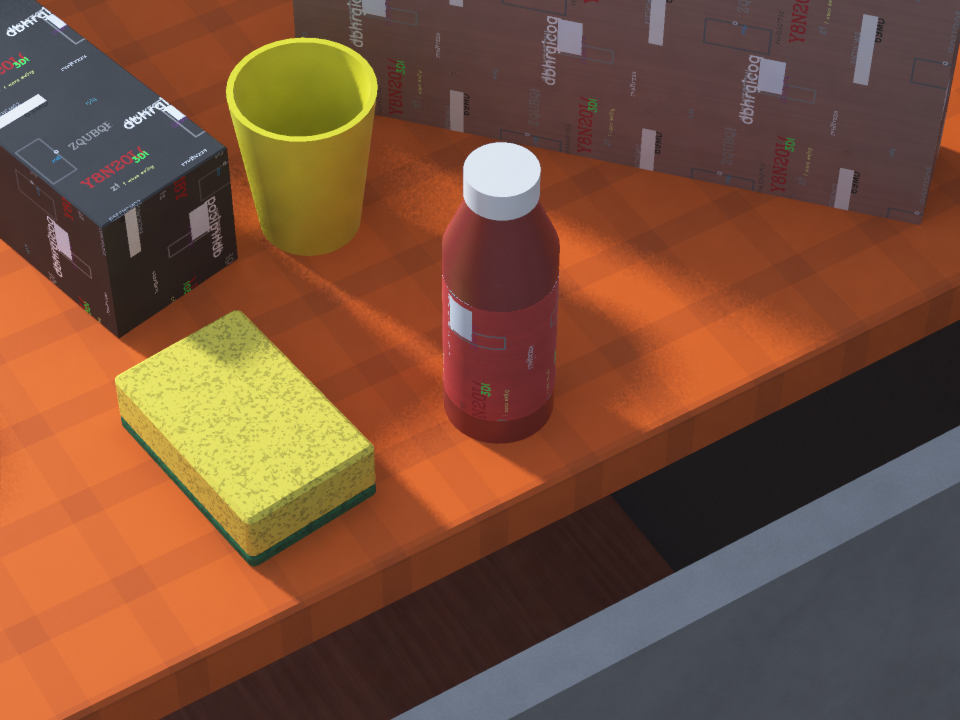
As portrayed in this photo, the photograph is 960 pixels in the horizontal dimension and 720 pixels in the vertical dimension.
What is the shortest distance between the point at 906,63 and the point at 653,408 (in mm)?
183

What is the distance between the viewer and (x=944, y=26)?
109.4cm

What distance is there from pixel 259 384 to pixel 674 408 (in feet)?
0.584

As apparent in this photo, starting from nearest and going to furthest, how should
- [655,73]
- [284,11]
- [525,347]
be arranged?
[525,347]
[655,73]
[284,11]

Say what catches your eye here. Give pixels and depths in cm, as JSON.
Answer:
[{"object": "bottle", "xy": [500, 299], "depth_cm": 103.0}]

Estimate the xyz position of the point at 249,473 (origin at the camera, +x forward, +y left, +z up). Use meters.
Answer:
(1.048, 0.093, -0.046)

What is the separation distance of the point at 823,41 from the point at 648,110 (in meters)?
0.096

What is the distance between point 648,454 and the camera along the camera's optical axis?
111.2cm

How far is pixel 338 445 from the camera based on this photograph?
105.8 centimetres

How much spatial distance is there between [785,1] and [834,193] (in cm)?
11.2

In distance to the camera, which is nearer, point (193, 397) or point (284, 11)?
point (193, 397)

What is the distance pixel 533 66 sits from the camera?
3.862 ft

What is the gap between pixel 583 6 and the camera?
114.2cm

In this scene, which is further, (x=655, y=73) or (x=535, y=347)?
(x=655, y=73)

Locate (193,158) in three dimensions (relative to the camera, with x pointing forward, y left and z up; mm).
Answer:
(1110, 122, 86)

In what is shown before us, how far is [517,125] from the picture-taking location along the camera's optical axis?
120.8 centimetres

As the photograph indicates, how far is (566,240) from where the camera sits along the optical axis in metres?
1.177

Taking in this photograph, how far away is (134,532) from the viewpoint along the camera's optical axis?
106.7cm
